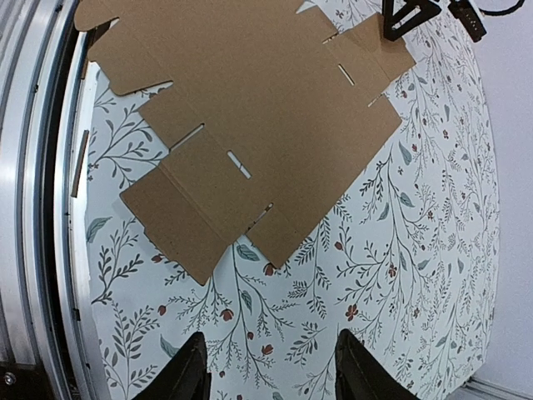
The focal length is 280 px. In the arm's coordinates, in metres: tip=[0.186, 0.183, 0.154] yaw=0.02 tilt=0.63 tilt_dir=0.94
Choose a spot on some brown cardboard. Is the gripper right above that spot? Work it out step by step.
Brown cardboard: at (254, 67)
Going straight down, the gripper lands at: (198, 272)
Error right in the image ~ 0.054 m
Error up in the image ~ 0.192 m
Image right, in the arm's axes = (cos(yaw), sin(yaw)) = (cos(0.02), sin(0.02)) = (1.000, 0.020)
Image up, in the arm's axes = (-sin(yaw), cos(yaw)) = (-0.020, 1.000)
Move = error right * image right + error up * image up = 0.054 * (1.000, 0.020) + 0.192 * (-0.020, 1.000) = (0.050, 0.193) m
New position = tip + move = (0.186, 0.183) + (0.050, 0.193) = (0.236, 0.376) m
Distance to move = sqrt(0.050**2 + 0.193**2) = 0.199 m
Lined up (within 0.02 m)? 0.199 >= 0.02, so no
